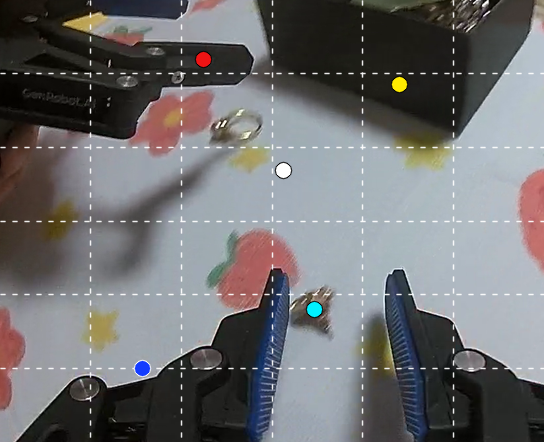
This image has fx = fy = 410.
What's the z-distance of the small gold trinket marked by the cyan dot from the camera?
14.4 centimetres
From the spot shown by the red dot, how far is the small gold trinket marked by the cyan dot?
10.8 centimetres
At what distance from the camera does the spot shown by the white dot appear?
18.8 centimetres
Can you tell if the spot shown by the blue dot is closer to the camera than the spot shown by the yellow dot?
Yes
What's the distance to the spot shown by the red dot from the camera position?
15.6 centimetres
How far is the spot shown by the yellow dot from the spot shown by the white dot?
6.9 centimetres
